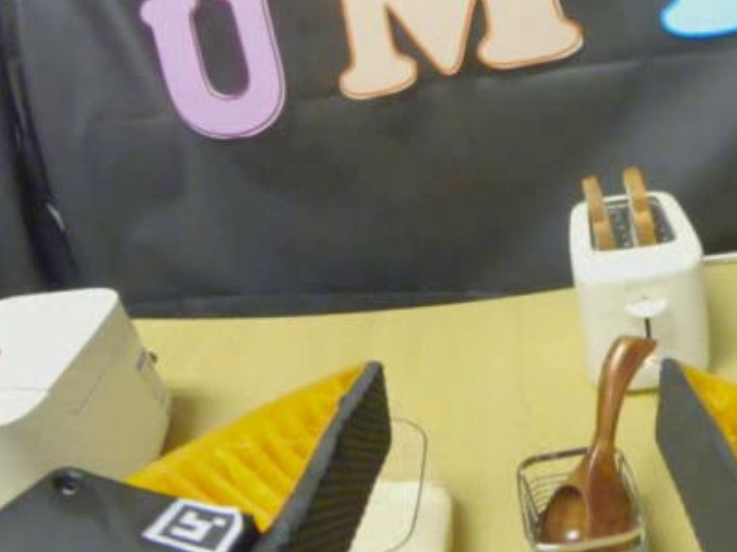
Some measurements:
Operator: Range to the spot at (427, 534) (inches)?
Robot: 16.7 in
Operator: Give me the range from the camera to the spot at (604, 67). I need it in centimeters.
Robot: 71.8 cm
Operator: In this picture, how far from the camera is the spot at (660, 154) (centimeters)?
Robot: 73.6 cm
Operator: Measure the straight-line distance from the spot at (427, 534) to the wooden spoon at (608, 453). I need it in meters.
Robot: 0.172 m
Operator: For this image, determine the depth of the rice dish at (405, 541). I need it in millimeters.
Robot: 422 mm
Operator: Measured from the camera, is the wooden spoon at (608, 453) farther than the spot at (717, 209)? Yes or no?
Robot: no
